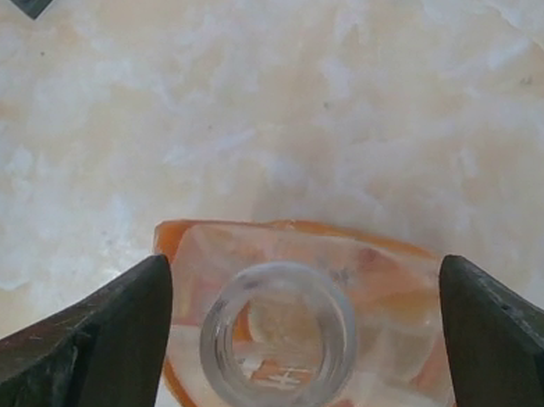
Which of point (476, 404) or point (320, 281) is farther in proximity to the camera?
point (320, 281)

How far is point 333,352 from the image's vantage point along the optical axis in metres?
0.142

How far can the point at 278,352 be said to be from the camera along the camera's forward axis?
0.487ft

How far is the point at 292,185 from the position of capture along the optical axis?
31.1 cm

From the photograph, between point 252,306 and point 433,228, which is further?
point 433,228

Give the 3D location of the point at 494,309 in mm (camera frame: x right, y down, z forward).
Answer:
(40, 19, 106)

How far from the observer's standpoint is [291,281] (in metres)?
0.146

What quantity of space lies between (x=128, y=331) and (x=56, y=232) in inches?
9.08

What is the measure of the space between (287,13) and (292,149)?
76mm

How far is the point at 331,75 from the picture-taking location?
1.031 ft

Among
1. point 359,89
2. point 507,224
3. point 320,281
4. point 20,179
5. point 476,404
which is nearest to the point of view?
point 476,404

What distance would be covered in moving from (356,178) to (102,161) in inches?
5.42

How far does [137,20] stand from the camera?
0.339 m

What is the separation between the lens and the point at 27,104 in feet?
1.134

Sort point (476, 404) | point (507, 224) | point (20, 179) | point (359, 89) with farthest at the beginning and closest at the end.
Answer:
point (20, 179) → point (359, 89) → point (507, 224) → point (476, 404)

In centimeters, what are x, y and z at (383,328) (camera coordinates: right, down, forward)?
(2.7, 3.0, 14.6)

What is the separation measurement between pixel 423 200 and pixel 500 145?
4.8 cm

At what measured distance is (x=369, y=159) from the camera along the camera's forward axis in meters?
0.305

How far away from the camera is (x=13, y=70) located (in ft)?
1.149

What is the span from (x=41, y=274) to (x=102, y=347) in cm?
24.6

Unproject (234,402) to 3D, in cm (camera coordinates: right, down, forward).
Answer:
(-0.9, 4.9, 15.1)

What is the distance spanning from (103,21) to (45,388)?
29.6cm

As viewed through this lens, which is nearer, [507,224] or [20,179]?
[507,224]
